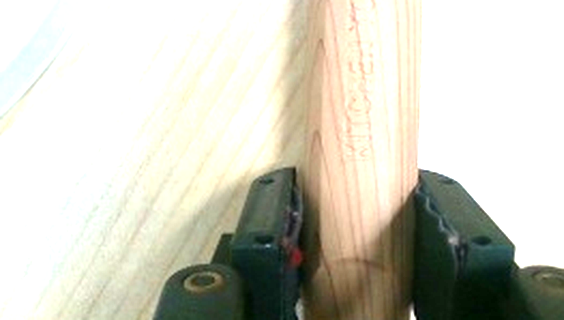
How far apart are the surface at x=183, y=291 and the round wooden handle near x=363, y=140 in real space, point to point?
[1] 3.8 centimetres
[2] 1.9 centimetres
[1] 3.8 centimetres
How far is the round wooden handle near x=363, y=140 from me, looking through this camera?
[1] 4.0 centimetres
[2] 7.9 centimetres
[2] 7.9 centimetres
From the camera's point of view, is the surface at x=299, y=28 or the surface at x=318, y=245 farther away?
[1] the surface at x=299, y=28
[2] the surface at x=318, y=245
[1] the surface at x=299, y=28
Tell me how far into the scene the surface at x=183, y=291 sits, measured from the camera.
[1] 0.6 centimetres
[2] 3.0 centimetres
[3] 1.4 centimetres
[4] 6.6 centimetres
[4] 6.6 centimetres
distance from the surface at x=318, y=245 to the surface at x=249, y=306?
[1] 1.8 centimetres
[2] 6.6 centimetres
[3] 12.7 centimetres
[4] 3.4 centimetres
[1] 1.8 centimetres
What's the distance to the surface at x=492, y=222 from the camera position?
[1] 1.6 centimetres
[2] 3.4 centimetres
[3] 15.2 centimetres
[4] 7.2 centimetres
[4] 7.2 centimetres
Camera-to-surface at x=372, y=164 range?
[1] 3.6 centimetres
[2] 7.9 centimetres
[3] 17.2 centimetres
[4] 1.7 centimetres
[2] 7.9 centimetres
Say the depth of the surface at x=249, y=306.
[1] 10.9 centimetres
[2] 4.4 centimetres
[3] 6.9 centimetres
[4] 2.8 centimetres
[3] 6.9 centimetres
